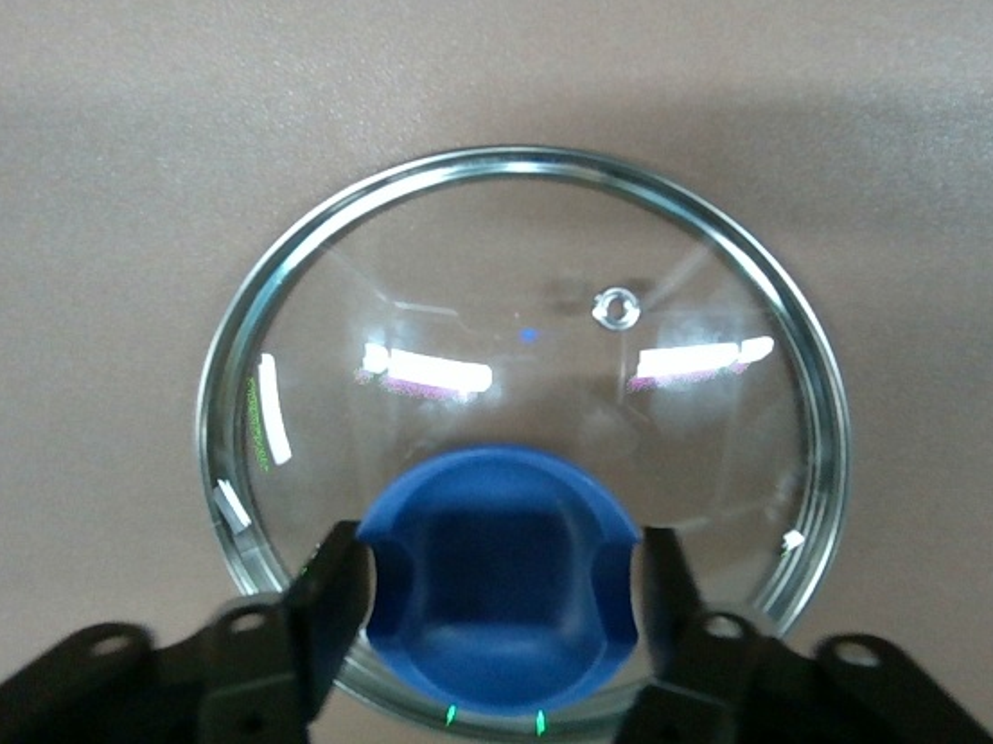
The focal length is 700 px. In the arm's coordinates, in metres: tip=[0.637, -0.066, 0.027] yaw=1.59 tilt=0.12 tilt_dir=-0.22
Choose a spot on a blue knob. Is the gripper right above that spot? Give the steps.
Blue knob: pixel (496, 599)
Where the gripper would land: (504, 583)
Gap right in the picture ≈ 0.000 m
Gap up in the picture ≈ 0.010 m (as if seen from straight overhead; perspective puts the point's pixel below the landing spot)
Picture right, in the arm's axes = (cos(yaw), sin(yaw)) = (cos(1.59), sin(1.59)) = (-0.019, 1.000)
Picture up, in the arm's axes = (-sin(yaw), cos(yaw)) = (-1.000, -0.019)
Move = gap right × picture right + gap up × picture up = 0.000 × (-0.019, 1.000) + 0.010 × (-1.000, -0.019) = (-0.010, 0.000) m
Target = tip + move = (0.637, -0.066) + (-0.010, 0.000) = (0.627, -0.066) m
Distance to move = √((-0.010)² + 0.000²) = 0.010 m
Lined up (within 0.02 m)? 0.010 < 0.02, so yes
